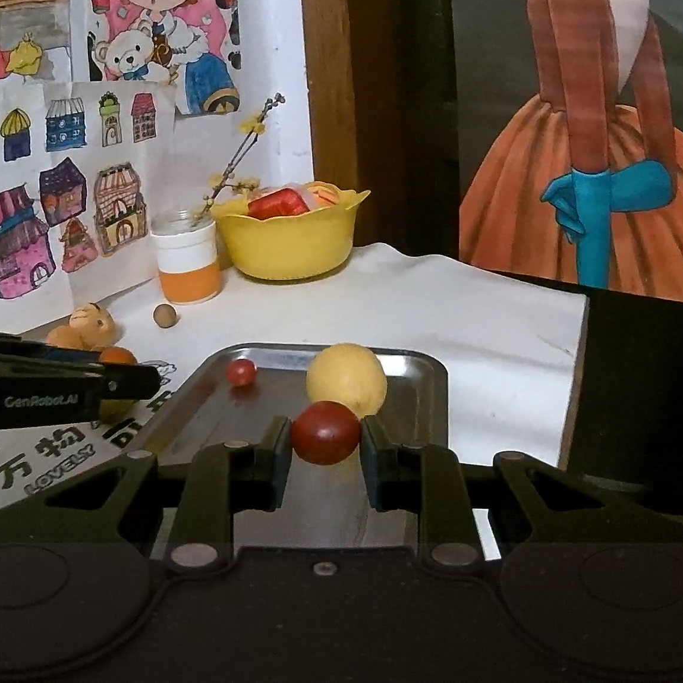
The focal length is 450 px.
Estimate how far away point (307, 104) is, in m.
0.657
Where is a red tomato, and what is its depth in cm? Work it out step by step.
Position in the image: (326, 432)
Edge pixels: (325, 401), (325, 465)
Apparent span = 465 - 401 = 64 px
Physical span ~ 1.9 cm
Distance = focal length * physical span / apparent span = 450 * 1.9 / 64 = 13.4 cm
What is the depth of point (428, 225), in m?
0.862
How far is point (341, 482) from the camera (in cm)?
25.8
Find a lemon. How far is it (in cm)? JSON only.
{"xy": [348, 377], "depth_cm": 28.8}
